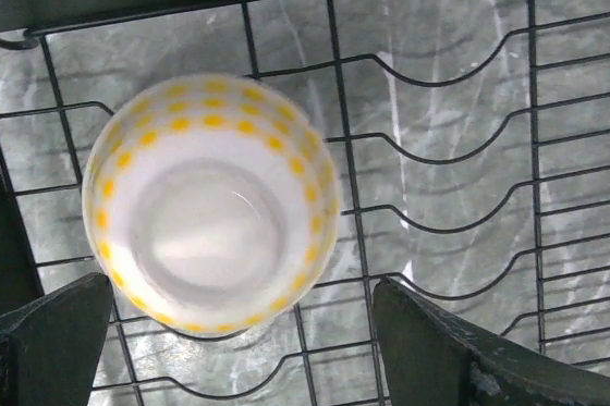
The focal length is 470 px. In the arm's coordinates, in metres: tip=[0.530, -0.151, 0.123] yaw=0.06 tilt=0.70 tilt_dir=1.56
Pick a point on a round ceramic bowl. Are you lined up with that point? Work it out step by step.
Round ceramic bowl: pixel (211, 195)
Spot straight below the gripper: (239, 263)
Error right in the picture ≈ -0.009 m
Error up in the picture ≈ 0.026 m
Picture right, in the arm's axes = (cos(yaw), sin(yaw)) = (cos(0.06), sin(0.06)) = (0.998, 0.060)
Picture up, in the arm's axes = (-sin(yaw), cos(yaw)) = (-0.060, 0.998)
Move = error right × picture right + error up × picture up = -0.009 × (0.998, 0.060) + 0.026 × (-0.060, 0.998) = (-0.011, 0.025) m
Target = tip + move = (0.530, -0.151) + (-0.011, 0.025) = (0.519, -0.126) m
Distance to move = √((-0.011)² + 0.025²) = 0.027 m
Lined up (within 0.02 m)? 0.027 ≥ 0.02, so no
